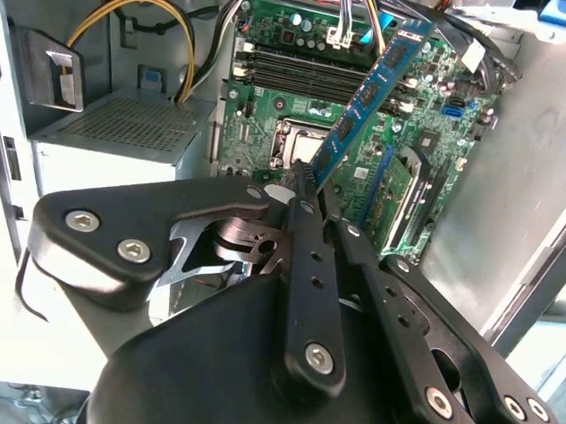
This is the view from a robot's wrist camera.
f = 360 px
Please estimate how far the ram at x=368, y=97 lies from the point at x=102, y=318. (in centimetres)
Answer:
13 cm
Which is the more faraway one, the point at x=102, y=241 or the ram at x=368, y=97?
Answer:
the ram at x=368, y=97
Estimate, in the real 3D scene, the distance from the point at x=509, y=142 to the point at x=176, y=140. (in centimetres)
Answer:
27 cm
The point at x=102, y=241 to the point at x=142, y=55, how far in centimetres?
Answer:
30 cm
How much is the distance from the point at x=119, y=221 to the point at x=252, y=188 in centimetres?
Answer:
5 cm
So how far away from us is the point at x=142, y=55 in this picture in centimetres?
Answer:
31 cm
